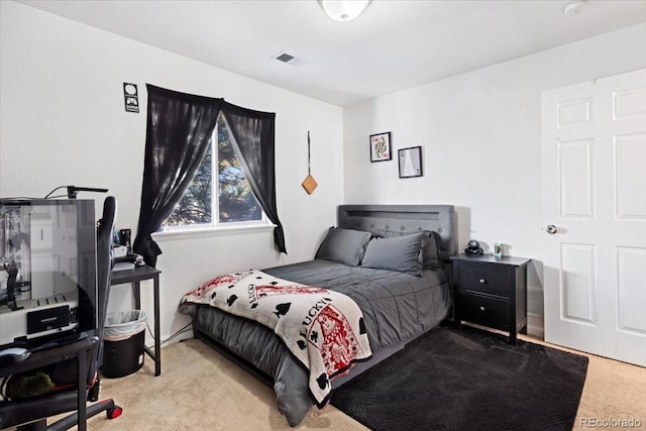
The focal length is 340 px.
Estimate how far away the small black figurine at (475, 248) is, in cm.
317.2
